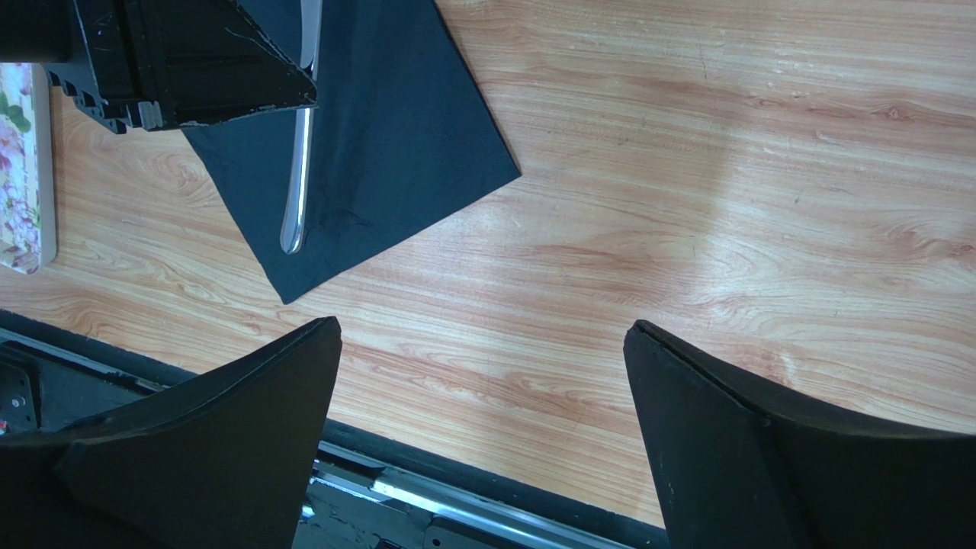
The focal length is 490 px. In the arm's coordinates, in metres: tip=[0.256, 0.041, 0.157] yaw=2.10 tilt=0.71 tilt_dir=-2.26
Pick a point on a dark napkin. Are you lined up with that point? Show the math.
Dark napkin: pixel (412, 157)
Spot straight below the gripper: (554, 248)
Gap right in the image: about -0.087 m
Gap up in the image: about 0.052 m
Image right, in the arm's axes = (cos(yaw), sin(yaw)) = (cos(2.10), sin(2.10)) = (-0.505, 0.863)
Image up, in the arm's axes = (-sin(yaw), cos(yaw)) = (-0.863, -0.505)
Move = gap right * image right + gap up * image up = -0.087 * (-0.505, 0.863) + 0.052 * (-0.863, -0.505) = (-0.001, -0.101) m
Goal = tip + move = (0.256, 0.041) + (-0.001, -0.101) = (0.255, -0.060) m
Distance to move = sqrt((-0.001)^2 + (-0.101)^2) = 0.101 m
Lined up (within 0.02 m)? 0.101 >= 0.02, so no
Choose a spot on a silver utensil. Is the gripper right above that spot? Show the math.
Silver utensil: pixel (293, 223)
Spot straight below the gripper: (554, 248)
Gap right in the image: about -0.176 m
Gap up in the image: about 0.009 m
Image right, in the arm's axes = (cos(yaw), sin(yaw)) = (cos(2.10), sin(2.10)) = (-0.505, 0.863)
Image up, in the arm's axes = (-sin(yaw), cos(yaw)) = (-0.863, -0.505)
Move = gap right * image right + gap up * image up = -0.176 * (-0.505, 0.863) + 0.009 * (-0.863, -0.505) = (0.081, -0.156) m
Goal = tip + move = (0.256, 0.041) + (0.081, -0.156) = (0.337, -0.115) m
Distance to move = sqrt(0.081^2 + (-0.156)^2) = 0.176 m
Lined up (within 0.02 m)? 0.176 >= 0.02, so no
